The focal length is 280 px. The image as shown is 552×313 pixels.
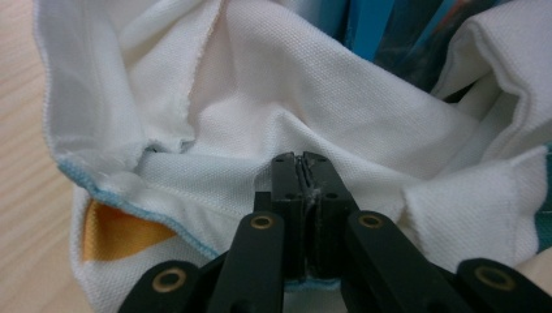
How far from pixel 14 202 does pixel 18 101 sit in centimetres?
6.1

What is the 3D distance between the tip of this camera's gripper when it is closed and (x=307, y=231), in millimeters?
32

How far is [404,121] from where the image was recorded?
11.9cm

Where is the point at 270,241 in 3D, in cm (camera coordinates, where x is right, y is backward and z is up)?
(-0.1, -6.5, -2.0)

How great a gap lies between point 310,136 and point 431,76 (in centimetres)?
8.0

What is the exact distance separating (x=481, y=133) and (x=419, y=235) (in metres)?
0.07

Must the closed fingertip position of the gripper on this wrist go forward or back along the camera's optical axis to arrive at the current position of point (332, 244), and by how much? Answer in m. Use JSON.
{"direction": "back", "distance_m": 0.033}

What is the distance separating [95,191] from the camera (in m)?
0.09

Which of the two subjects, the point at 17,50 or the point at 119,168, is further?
the point at 17,50

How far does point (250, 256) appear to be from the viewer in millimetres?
61

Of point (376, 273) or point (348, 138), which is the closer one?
point (376, 273)

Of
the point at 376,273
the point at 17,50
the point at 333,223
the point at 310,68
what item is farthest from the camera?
the point at 17,50

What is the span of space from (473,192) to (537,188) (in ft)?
0.07

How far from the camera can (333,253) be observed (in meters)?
0.08

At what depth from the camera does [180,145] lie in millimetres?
140

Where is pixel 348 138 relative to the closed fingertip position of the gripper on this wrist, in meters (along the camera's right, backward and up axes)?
(0.023, -0.012, 0.015)

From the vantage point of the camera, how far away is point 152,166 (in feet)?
0.39

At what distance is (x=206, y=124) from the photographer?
0.497ft

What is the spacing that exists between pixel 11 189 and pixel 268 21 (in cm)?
14.4

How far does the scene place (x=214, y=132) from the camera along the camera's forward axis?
5.93 inches

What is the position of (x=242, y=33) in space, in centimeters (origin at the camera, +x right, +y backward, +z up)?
(-1.7, -14.4, 6.3)

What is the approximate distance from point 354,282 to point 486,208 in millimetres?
50

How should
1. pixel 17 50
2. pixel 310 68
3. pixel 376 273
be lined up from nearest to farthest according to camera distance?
1. pixel 376 273
2. pixel 310 68
3. pixel 17 50

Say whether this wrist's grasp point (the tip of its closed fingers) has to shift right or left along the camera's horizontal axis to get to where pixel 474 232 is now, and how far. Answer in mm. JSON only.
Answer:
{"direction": "right", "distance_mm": 51}

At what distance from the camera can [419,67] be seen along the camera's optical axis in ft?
0.49

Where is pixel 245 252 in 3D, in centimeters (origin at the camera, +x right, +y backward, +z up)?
(-0.7, -6.2, -2.1)

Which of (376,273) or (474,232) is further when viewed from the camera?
(474,232)
